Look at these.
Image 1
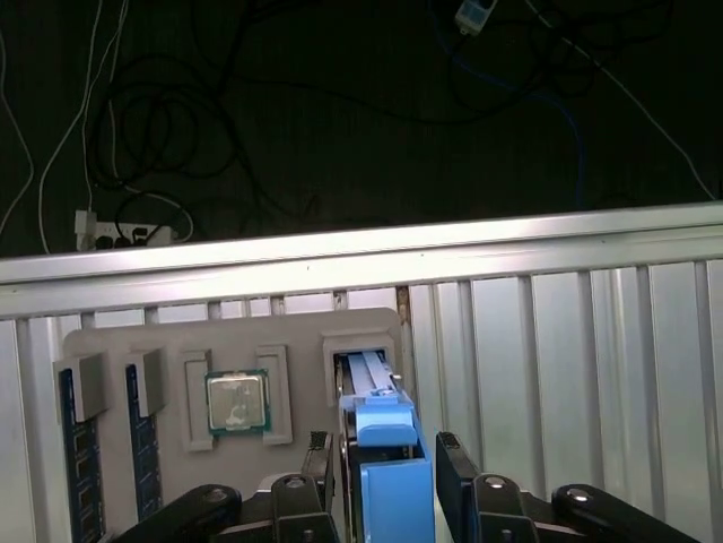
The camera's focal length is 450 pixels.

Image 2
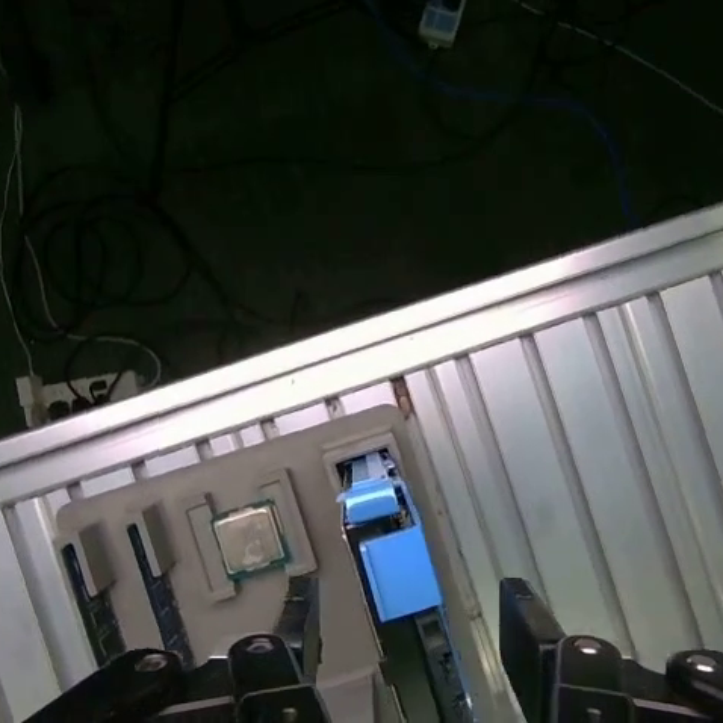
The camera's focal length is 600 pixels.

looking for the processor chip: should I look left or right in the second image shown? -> Left.
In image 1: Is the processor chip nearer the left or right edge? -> Left.
